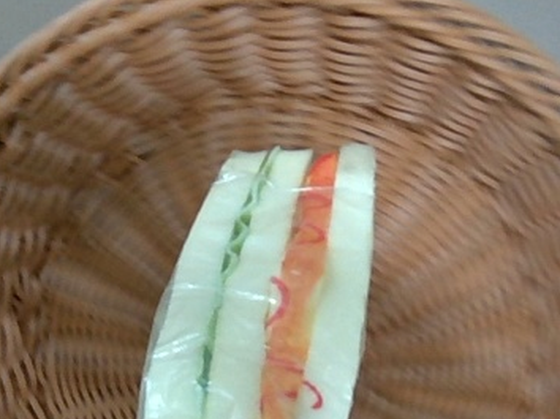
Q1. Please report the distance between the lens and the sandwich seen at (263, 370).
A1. 5.4 in

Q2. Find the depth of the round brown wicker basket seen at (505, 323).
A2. 9.9 in

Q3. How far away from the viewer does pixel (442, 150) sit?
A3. 9.7 in

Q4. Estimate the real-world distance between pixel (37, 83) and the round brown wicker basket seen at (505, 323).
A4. 8.0 in

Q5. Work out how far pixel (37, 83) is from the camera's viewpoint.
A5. 8.6 in

